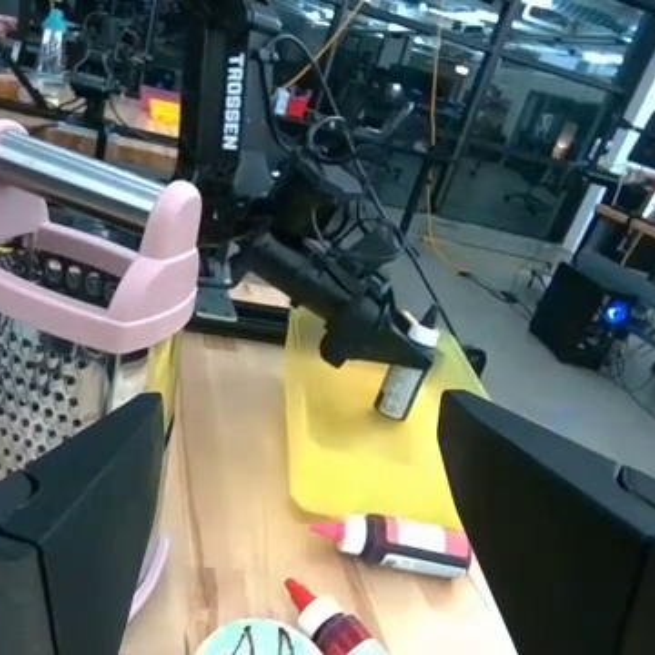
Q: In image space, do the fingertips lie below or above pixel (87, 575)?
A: above
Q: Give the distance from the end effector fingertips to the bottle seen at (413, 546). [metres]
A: 0.352
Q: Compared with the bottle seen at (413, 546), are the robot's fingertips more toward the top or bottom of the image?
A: top
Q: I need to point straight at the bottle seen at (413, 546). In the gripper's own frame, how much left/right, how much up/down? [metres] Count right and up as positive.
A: (0.099, -0.239)
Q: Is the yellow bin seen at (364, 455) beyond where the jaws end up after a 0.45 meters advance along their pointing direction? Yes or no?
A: no
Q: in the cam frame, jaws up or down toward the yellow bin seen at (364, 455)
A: down
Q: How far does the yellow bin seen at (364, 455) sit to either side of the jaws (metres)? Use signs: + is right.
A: 0.085
